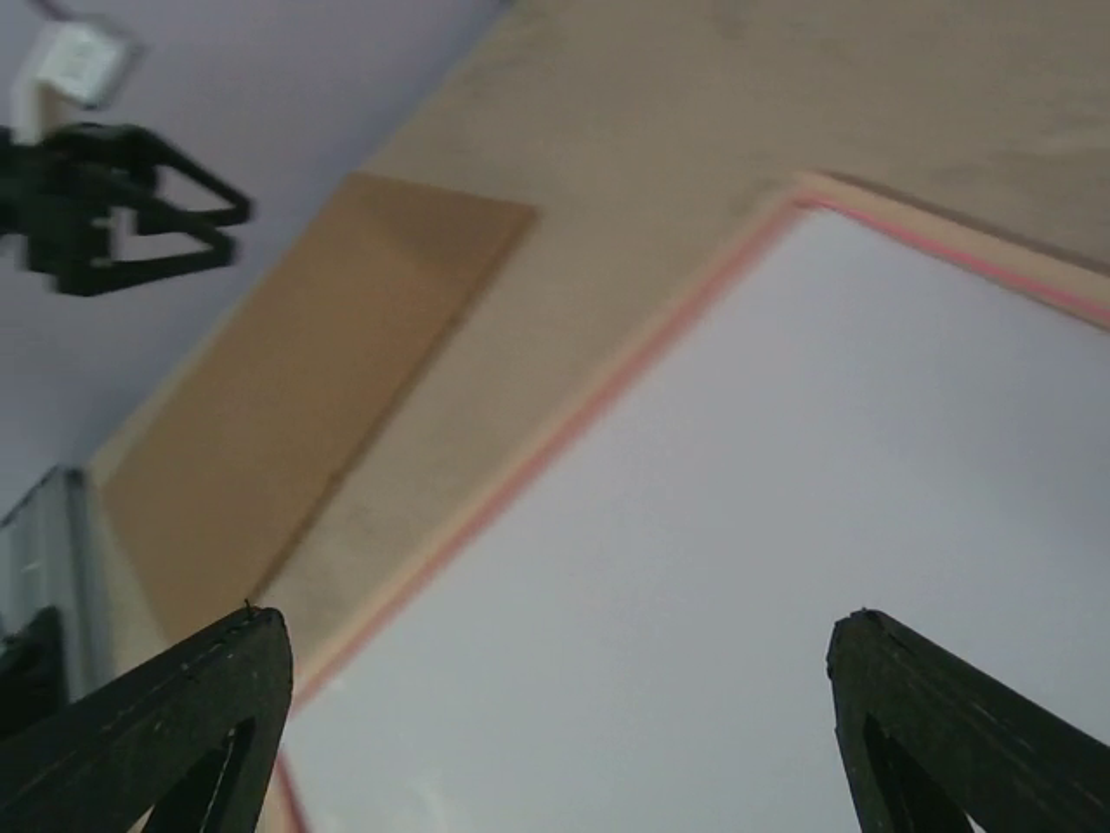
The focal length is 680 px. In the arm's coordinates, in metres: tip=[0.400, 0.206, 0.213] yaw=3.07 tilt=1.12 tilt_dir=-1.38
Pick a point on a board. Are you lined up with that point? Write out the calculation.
Board: pixel (869, 429)
Where the gripper would land if lowered vertically: (825, 788)
Error right in the picture ≈ 0.047 m
Error up in the picture ≈ 0.138 m
Picture right, in the arm's axes = (cos(yaw), sin(yaw)) = (cos(3.07), sin(3.07)) = (-0.997, 0.072)
Picture up, in the arm's axes = (-sin(yaw), cos(yaw)) = (-0.072, -0.997)
Move = error right × picture right + error up × picture up = 0.047 × (-0.997, 0.072) + 0.138 × (-0.072, -0.997) = (-0.057, -0.134) m
New position = tip + move = (0.400, 0.206) + (-0.057, -0.134) = (0.343, 0.072) m
Distance to move = √((-0.057)² + (-0.134)²) = 0.146 m
Lined up (within 0.02 m)? 0.146 ≥ 0.02, so no
